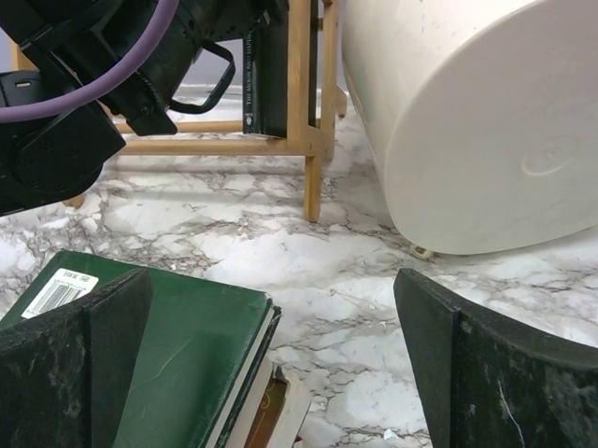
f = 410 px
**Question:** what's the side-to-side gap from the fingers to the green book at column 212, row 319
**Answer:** Left 26 mm.

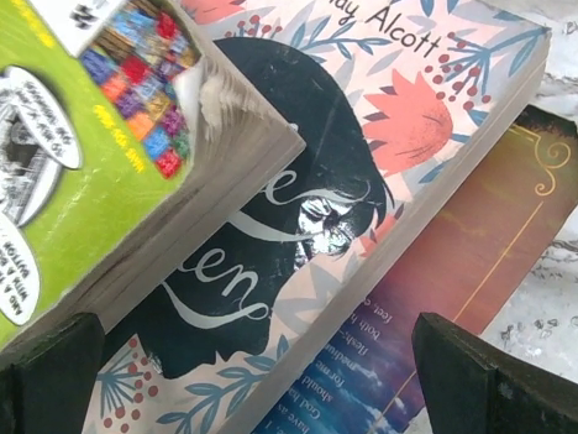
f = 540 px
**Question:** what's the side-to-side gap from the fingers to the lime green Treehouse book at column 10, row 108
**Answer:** Left 70 mm.

